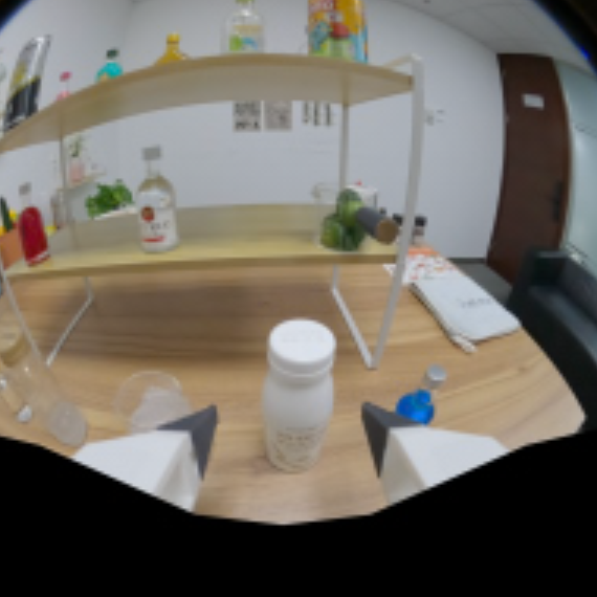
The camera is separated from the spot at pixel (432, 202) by 2142 mm.
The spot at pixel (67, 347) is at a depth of 312 mm.
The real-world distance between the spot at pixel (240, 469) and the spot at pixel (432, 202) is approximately 2506 mm.
